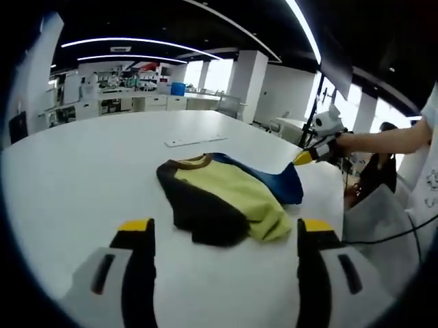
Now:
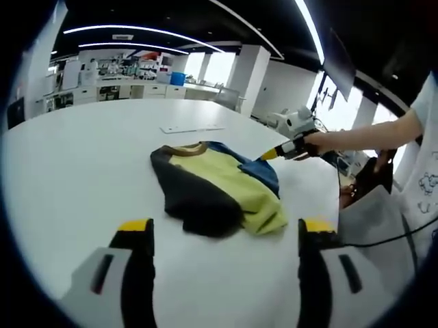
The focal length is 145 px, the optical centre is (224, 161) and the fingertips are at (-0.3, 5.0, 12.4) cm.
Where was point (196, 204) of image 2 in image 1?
[202, 217]
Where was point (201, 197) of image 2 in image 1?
[207, 209]
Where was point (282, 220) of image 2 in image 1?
[286, 226]
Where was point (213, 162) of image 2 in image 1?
[218, 174]
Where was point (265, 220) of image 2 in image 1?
[270, 227]
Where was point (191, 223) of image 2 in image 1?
[199, 235]
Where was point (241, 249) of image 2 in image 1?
[247, 256]
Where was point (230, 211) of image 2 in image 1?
[236, 221]
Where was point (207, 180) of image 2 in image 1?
[211, 193]
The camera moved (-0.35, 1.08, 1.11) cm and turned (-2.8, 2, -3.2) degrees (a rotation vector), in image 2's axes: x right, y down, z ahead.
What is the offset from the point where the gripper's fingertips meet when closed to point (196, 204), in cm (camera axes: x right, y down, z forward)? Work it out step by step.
In image 1: (202, 217)
Lens distortion: small
With the camera's turn undone = (202, 217) rotated by (2.8, -2, 3.2) degrees = (194, 208)
Disparity in y = 208 - 204 = 4 px, too small to triangulate
Depth ≈ 20.3 cm
Right of the camera ≈ -4.2 cm
Down from the camera ≈ 6.4 cm
Offset = (right, down, depth) - fingertips = (-4.2, 6.4, 20.3) - (-0.3, 5.0, 12.4) = (-3.9, 1.4, 7.9) cm
If I closed now, would that point be between the fingertips? no
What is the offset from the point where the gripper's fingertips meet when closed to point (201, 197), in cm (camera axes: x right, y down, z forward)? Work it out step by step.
In image 1: (207, 209)
Lens distortion: small
With the camera's turn undone = (207, 209) rotated by (2.8, -2, 3.2) degrees = (200, 200)
Disparity in y = 200 - 197 = 3 px, too small to triangulate
Depth ≈ 21.1 cm
Right of the camera ≈ -3.5 cm
Down from the camera ≈ 5.4 cm
Offset = (right, down, depth) - fingertips = (-3.5, 5.4, 21.1) - (-0.3, 5.0, 12.4) = (-3.2, 0.4, 8.7) cm
If I closed now, would that point be between the fingertips? no
